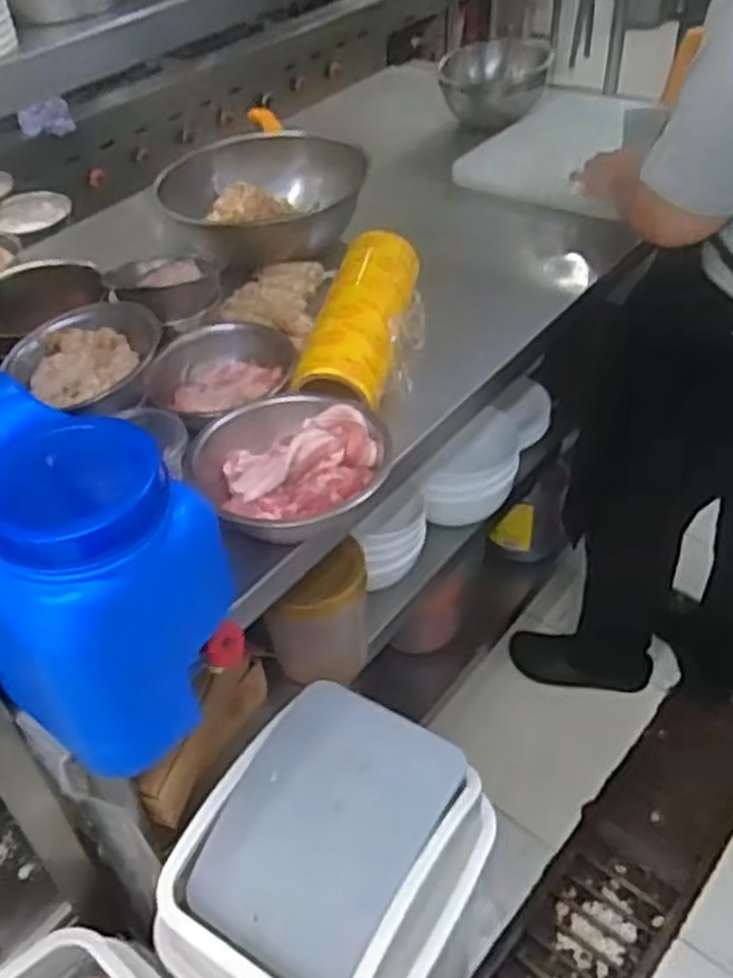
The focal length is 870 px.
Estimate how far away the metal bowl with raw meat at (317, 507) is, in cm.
87.4
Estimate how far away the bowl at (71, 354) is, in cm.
92.0
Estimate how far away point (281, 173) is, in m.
1.228
